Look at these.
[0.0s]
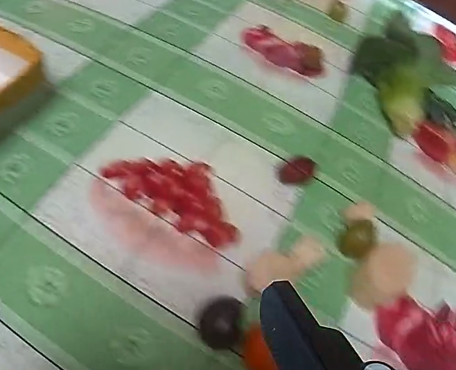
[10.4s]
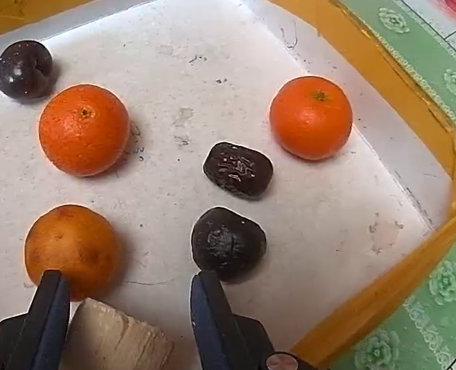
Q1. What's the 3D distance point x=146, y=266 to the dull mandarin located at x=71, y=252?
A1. about 3.4 centimeters

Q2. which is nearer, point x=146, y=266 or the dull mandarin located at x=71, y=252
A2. the dull mandarin located at x=71, y=252

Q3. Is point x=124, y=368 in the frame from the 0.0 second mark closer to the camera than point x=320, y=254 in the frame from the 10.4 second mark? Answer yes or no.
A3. no

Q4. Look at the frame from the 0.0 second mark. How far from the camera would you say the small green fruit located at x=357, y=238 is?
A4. about 26.3 centimeters

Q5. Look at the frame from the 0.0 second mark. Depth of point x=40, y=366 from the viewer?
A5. about 18.2 centimeters

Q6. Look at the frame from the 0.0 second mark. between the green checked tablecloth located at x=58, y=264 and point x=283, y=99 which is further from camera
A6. point x=283, y=99

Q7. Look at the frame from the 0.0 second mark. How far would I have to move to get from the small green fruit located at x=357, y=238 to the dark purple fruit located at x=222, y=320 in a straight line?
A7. about 10.7 centimeters

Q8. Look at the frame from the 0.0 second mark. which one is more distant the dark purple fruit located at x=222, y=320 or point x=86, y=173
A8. point x=86, y=173

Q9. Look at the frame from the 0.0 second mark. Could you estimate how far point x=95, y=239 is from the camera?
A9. about 23.2 centimeters

